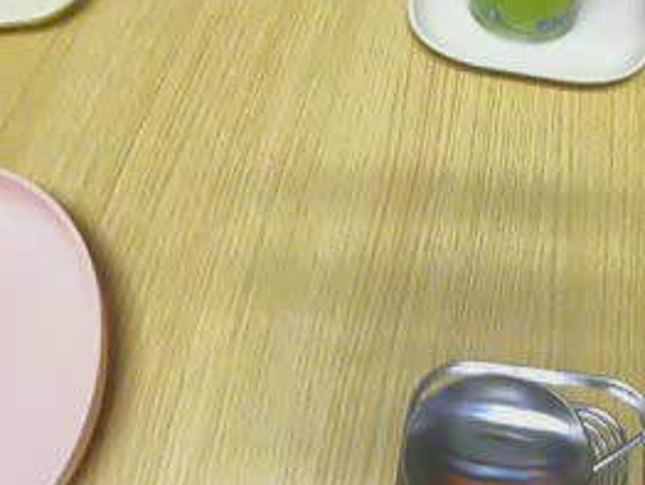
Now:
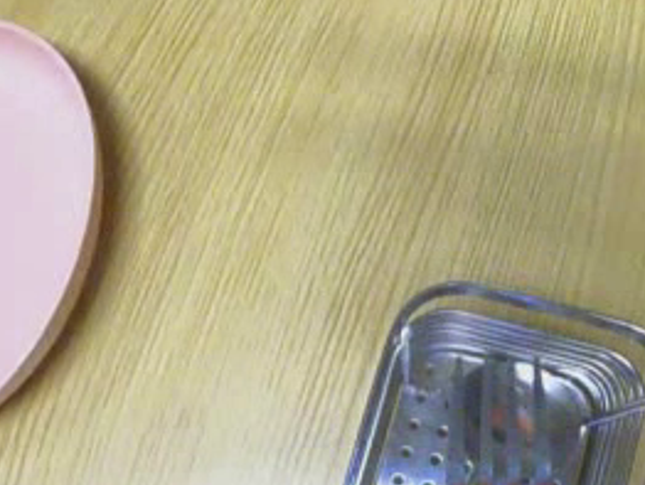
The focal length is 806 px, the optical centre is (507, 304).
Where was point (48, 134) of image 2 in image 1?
[46, 270]
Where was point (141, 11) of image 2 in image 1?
[113, 151]
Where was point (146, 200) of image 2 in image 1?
[145, 328]
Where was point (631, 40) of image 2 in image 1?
[561, 136]
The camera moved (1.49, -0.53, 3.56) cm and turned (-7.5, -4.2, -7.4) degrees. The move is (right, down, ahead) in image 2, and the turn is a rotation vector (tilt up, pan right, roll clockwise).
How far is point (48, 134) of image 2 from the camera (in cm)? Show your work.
Same point in image 1: (46, 270)
Lens distortion: too large to triangulate
Estimated depth ≈ 29.5 cm
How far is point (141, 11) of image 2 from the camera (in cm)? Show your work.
Same point in image 1: (113, 151)
Lens distortion: too large to triangulate
Estimated depth ≈ 32.6 cm
